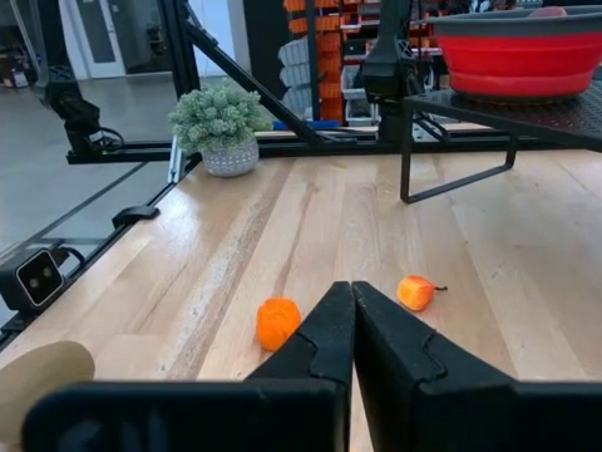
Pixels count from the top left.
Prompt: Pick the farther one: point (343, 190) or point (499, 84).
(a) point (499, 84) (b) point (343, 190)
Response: (b) point (343, 190)

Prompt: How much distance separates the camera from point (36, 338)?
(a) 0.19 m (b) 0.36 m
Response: (b) 0.36 m

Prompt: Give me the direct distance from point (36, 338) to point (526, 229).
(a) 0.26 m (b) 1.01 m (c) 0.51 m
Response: (c) 0.51 m

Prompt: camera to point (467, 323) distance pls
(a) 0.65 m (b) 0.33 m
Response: (b) 0.33 m

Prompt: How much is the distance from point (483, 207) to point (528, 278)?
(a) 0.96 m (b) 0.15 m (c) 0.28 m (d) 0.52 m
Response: (b) 0.15 m

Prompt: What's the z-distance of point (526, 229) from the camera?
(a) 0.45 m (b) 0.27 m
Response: (a) 0.45 m

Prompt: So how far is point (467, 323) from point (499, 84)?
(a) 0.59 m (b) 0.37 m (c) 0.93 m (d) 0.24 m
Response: (d) 0.24 m

